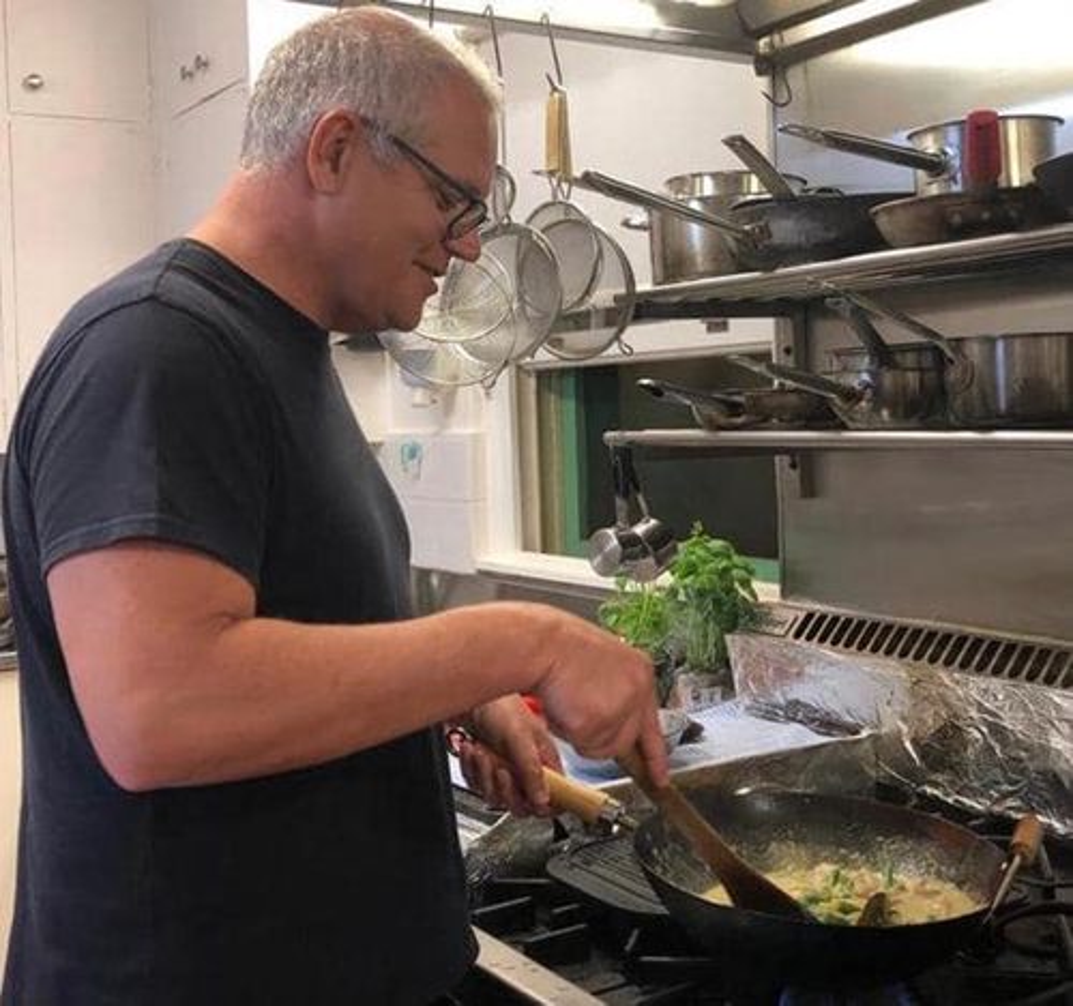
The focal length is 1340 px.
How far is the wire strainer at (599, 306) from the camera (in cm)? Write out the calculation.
Edge pixels: (613, 237), (560, 360)
Physical size ≈ 19.4 cm
Apparent size = √((613 − 560)² + (360 − 237)²) = 134 px
Distance from the camera = focal length × physical size ÷ apparent size = 1340 × 19.4 ÷ 134 = 194.0 cm
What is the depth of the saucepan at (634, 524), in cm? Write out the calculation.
Edge pixels: (630, 449), (600, 576)
Physical size ≈ 18.2 cm
Apparent size = √((630 − 600)² + (576 − 449)²) = 130 px
Distance from the camera = focal length × physical size ÷ apparent size = 1340 × 18.2 ÷ 130 = 187.6 cm
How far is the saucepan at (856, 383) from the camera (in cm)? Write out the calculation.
Edge pixels: (736, 358), (945, 417)
Physical size ≈ 24.3 cm
Apparent size = √((945 − 736)² + (417 − 358)²) = 217 px
Distance from the camera = focal length × physical size ÷ apparent size = 1340 × 24.3 ÷ 217 = 150.1 cm
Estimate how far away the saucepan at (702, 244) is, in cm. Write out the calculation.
Edge pixels: (752, 174), (654, 284)
Physical size ≈ 19.0 cm
Apparent size = √((752 − 654)² + (284 − 174)²) = 147 px
Distance from the camera = focal length × physical size ÷ apparent size = 1340 × 19.0 ÷ 147 = 173.2 cm
